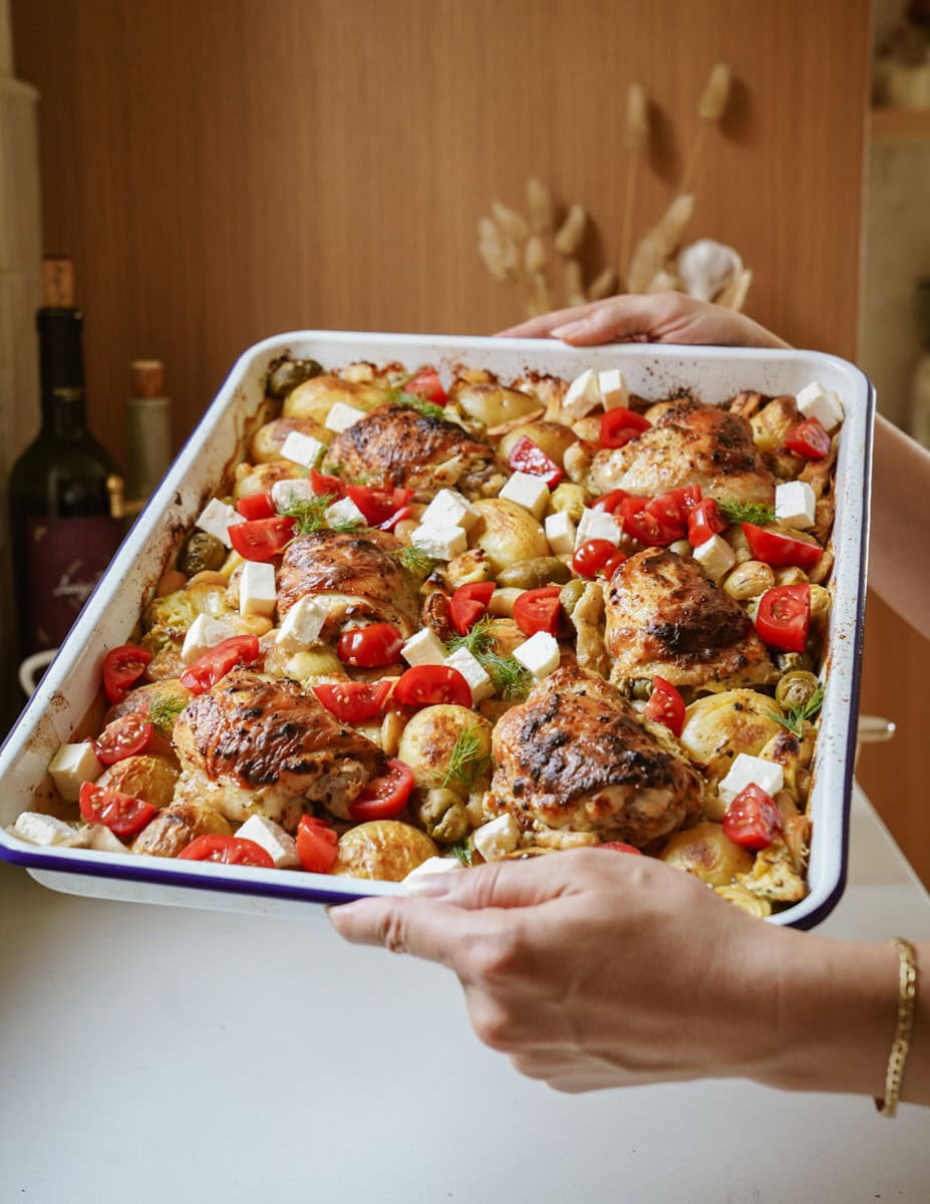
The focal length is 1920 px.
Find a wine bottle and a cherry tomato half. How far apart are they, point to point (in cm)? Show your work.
Wine bottle: pixel (60, 483), depth ≈ 126.9 cm
Cherry tomato half: pixel (227, 851), depth ≈ 76.4 cm
Offset across the image ≈ 24.8 cm
Depth offset = 126.9 − 76.4 = 50.5 cm
Distance = √(offset across the image² + depth offset²) = √(24.8² + 50.5²) = 56.3 cm
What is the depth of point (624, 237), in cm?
158.5
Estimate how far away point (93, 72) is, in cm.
153.6
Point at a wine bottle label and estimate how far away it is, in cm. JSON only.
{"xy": [64, 571], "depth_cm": 127.4}
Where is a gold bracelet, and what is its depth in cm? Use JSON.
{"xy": [900, 1027], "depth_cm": 71.9}
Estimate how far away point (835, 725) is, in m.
0.783
